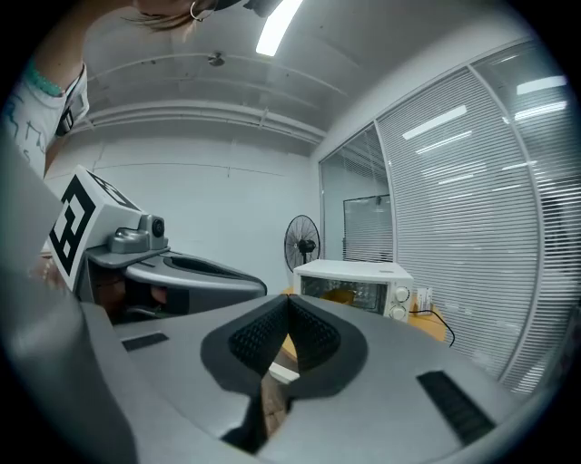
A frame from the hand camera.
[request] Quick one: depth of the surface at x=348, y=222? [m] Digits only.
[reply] 1.58
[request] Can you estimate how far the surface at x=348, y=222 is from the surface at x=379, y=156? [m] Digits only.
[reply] 0.81
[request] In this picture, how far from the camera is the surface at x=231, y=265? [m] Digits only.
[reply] 1.71
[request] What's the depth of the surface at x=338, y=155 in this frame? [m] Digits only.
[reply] 1.70
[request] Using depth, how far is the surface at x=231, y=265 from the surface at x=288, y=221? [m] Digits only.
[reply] 1.04
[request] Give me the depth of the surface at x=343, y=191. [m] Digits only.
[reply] 1.64
